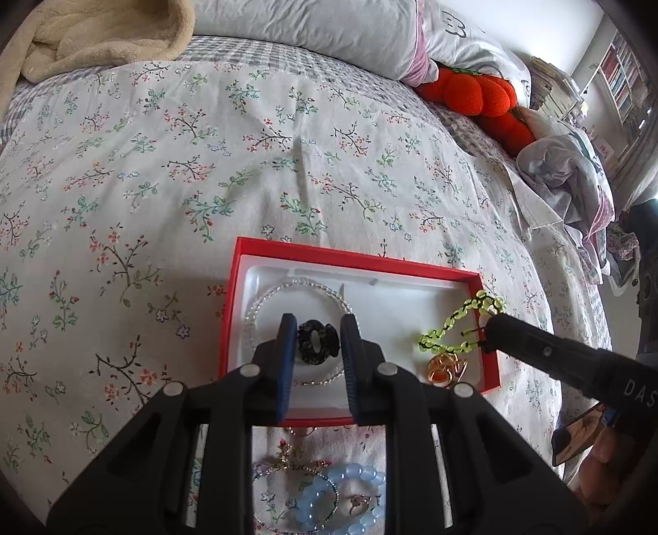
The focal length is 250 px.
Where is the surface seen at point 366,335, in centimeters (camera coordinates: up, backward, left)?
(-4.5, -14.4, -2.9)

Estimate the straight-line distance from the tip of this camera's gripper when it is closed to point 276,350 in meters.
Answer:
0.04

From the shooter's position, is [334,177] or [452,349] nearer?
[452,349]

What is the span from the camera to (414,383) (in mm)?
69

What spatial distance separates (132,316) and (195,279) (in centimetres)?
5.3

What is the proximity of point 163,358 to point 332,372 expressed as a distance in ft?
0.35

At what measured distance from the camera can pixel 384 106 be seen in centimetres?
33.9

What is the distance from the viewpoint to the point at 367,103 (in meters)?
0.33

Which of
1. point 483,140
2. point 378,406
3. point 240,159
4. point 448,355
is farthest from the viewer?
point 483,140

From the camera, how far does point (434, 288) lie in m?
0.17

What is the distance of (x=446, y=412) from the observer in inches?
2.40

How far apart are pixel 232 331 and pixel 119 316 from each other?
0.303 ft

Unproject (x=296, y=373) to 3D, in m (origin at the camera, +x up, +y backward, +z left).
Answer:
(-0.059, -0.122, 0.011)

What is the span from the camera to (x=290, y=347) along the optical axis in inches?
3.73

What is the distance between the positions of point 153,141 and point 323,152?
0.21 meters

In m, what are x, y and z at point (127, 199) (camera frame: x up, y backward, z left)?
(0.052, -0.172, 0.167)

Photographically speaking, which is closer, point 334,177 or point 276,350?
point 276,350

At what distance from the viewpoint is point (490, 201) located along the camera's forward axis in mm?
392

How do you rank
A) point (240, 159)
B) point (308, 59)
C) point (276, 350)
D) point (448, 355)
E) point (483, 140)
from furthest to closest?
point (483, 140) → point (308, 59) → point (240, 159) → point (448, 355) → point (276, 350)

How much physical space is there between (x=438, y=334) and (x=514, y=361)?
0.598ft

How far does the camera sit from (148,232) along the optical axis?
166 mm

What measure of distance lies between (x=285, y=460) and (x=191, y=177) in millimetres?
246

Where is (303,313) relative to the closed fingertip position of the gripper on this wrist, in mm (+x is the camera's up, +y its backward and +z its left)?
(4, -12, 8)

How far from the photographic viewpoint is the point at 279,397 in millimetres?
71

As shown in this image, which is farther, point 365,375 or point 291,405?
point 291,405

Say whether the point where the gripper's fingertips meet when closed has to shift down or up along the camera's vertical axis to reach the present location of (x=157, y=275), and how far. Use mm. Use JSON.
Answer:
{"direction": "up", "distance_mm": 24}

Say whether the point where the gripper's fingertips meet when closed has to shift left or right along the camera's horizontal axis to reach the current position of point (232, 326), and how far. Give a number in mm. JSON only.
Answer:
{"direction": "left", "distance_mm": 41}
